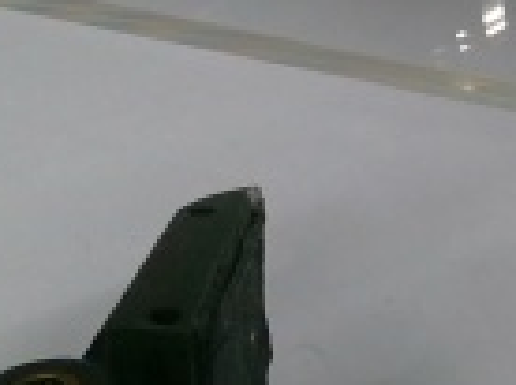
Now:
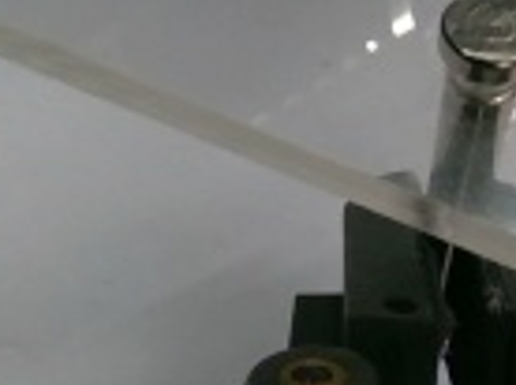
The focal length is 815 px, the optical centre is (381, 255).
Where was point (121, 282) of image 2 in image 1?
[406, 302]
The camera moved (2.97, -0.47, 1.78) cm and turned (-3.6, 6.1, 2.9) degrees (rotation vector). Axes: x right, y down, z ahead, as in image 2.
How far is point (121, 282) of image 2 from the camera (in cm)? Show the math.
In image 1: (406, 302)
Lens distortion: small
Without the rotation = (406, 302) rotated by (3.6, -6.1, -2.9) degrees = (320, 252)
Parallax in x = 320 - 121 = 199 px
Pixels from centre = 320 - 381 = -61 px
Depth = (focal length · move right - pixels from centre · move ahead) / parallax = (815 · 2.97 - (-61) · 1.78) / 199 = (2420.55 - (-108.58)) / 199 = 2529.13 / 199 = 12.7 cm
